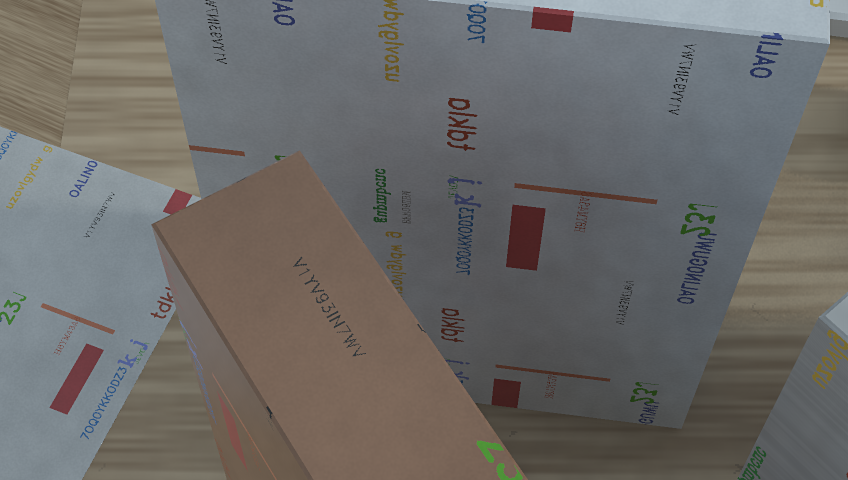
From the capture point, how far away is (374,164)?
39.3 cm

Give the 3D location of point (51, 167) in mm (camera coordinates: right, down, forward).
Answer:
(-140, -27, 562)

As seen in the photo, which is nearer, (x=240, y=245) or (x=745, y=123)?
(x=240, y=245)

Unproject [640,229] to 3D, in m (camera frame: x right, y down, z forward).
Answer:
(0.058, -0.003, 0.402)

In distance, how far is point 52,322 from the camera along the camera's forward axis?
529 mm

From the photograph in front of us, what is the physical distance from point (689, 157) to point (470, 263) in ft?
0.28

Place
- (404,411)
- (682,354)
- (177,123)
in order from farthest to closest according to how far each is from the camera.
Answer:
1. (177,123)
2. (682,354)
3. (404,411)

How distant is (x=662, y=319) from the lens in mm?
444

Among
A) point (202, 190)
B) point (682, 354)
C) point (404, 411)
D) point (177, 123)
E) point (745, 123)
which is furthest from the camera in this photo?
point (177, 123)

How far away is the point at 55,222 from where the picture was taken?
21.64 inches

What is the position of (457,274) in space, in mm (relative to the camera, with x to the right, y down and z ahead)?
(10, 10, 437)

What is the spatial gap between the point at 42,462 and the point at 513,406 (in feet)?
0.53

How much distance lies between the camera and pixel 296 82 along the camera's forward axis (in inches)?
14.40

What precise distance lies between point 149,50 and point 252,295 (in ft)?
0.99

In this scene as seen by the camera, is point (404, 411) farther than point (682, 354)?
No

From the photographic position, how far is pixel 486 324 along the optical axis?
1.516 ft

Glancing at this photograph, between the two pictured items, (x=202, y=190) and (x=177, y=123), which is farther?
(x=177, y=123)

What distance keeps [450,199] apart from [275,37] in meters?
0.08

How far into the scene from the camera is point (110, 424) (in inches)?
20.05

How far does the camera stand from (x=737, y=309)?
533 mm

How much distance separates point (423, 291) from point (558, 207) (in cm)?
6.7

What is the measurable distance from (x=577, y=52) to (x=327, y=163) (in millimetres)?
84

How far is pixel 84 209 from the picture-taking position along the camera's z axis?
0.55 m
